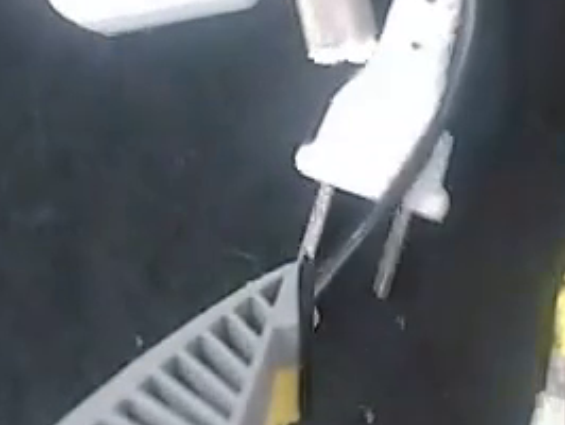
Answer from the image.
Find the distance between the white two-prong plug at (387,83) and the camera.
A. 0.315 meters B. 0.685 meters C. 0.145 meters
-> C
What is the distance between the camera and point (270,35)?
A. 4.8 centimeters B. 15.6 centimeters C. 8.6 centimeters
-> B
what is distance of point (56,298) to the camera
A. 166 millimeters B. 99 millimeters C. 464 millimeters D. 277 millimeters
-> A
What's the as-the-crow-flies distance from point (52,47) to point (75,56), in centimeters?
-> 0.4 centimeters.
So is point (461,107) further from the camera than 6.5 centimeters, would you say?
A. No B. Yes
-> B
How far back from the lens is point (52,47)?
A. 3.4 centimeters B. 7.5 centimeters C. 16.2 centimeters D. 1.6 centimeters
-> C
